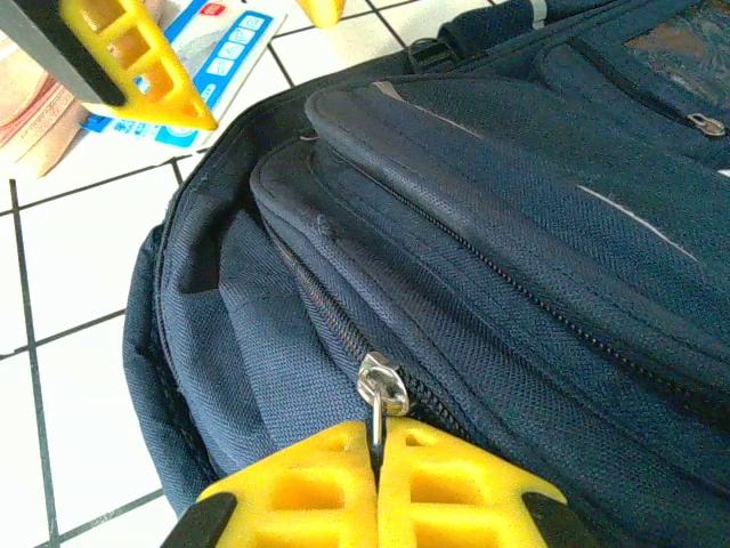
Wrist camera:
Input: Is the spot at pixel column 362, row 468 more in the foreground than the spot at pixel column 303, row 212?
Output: Yes
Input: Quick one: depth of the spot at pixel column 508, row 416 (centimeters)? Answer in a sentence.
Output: I'd say 8.7 cm.
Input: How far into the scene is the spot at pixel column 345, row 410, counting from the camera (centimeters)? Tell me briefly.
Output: About 10.1 cm from the camera.
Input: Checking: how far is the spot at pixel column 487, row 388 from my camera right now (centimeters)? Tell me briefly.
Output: Close to 9.1 cm.
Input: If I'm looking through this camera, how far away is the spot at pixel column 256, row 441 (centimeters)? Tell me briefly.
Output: About 11.3 cm from the camera.
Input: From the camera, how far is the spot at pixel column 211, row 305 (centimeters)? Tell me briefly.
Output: Roughly 14.3 cm.
